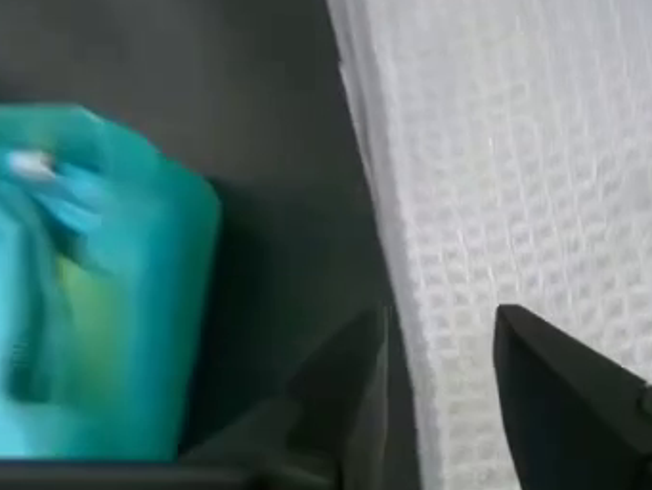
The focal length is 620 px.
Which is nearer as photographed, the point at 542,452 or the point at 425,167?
the point at 542,452

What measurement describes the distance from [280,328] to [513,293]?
89 millimetres

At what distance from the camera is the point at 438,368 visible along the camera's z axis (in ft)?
0.659

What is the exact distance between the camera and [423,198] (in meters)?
0.212

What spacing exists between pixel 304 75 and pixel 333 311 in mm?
94

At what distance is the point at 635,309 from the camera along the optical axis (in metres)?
0.173

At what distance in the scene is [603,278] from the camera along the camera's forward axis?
7.01 inches

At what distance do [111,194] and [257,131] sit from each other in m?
0.065

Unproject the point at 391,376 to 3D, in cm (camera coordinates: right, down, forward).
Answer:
(2.2, 4.4, 20.9)

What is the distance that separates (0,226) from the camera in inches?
9.35

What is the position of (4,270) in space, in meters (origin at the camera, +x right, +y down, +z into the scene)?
(-0.112, 0.009, 0.226)

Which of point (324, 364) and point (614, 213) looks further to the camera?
point (614, 213)

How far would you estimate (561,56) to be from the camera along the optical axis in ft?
0.634

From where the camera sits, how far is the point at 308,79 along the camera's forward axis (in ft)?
0.799

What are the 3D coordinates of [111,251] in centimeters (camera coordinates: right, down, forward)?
(-7.3, 0.2, 21.9)

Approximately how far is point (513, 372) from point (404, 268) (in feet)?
0.396

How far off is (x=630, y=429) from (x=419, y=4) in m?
0.194

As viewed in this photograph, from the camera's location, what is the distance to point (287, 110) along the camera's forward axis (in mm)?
247

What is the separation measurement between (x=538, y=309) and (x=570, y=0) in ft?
0.332

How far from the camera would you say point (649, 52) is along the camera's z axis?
0.179 meters

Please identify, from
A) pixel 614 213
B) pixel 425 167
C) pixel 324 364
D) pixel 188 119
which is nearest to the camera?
pixel 324 364

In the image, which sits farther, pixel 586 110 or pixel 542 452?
pixel 586 110

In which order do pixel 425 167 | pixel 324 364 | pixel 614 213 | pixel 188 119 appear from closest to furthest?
1. pixel 324 364
2. pixel 614 213
3. pixel 425 167
4. pixel 188 119
